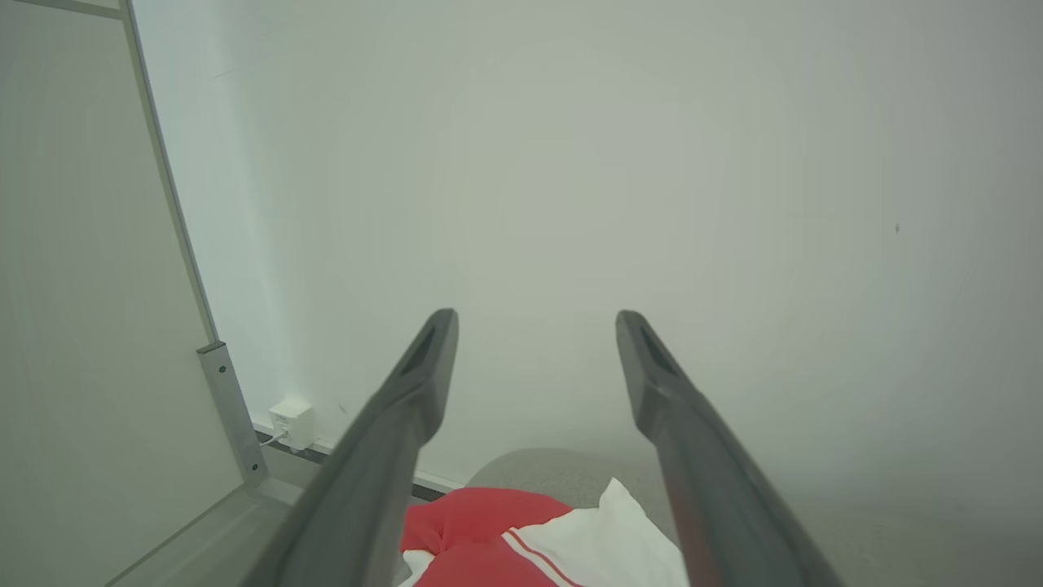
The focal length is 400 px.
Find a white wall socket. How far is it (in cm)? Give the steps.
Position in the image: (292, 425)
Opposite edges: (288, 397), (299, 450)
Span in the image = sqrt((299 - 288)^2 + (450 - 397)^2) = 54 px
Physical span ≈ 11.9 cm
Depth = focal length * physical span / span in the image = 400 * 11.9 / 54 = 88.1 cm
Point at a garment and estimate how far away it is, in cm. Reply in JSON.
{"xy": [521, 542], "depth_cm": 31.2}
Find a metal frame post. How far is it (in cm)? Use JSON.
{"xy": [231, 412], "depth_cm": 70.6}
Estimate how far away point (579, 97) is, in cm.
47.8
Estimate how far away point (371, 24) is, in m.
0.556
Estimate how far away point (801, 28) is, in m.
0.381
